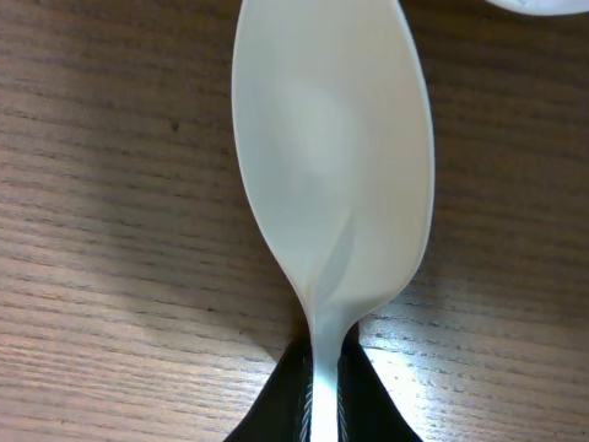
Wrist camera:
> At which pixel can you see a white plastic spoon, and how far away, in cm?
(333, 160), 8 cm
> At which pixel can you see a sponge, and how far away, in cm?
The camera can't see the sponge from here.
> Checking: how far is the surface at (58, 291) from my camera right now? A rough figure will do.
10 cm or so.
